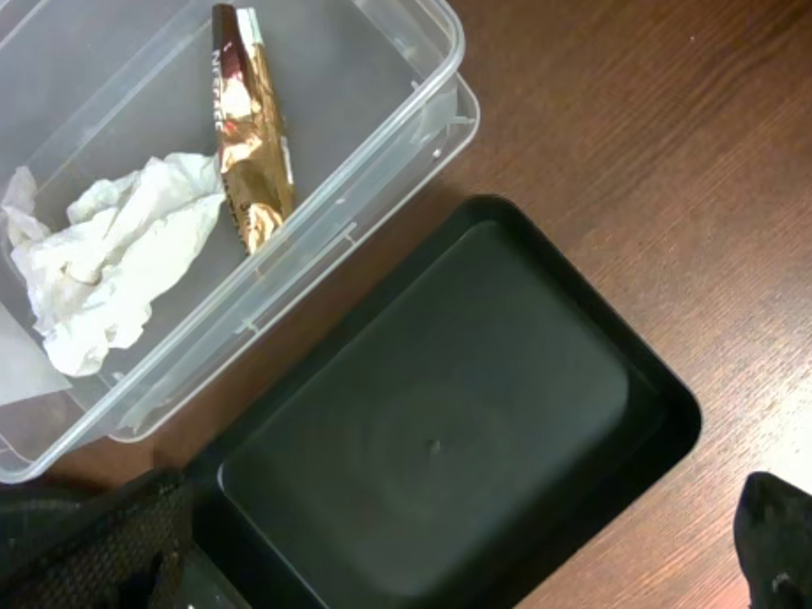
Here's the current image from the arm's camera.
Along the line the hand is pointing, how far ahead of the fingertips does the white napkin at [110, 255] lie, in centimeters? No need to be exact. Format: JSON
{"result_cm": 24}
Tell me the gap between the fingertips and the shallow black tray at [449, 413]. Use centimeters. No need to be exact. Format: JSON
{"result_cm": 27}
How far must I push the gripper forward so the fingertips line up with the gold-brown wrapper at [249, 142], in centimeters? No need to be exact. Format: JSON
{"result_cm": 26}
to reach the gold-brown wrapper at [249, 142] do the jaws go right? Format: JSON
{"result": false}
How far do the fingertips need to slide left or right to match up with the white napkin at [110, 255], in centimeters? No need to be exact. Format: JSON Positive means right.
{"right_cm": -21}
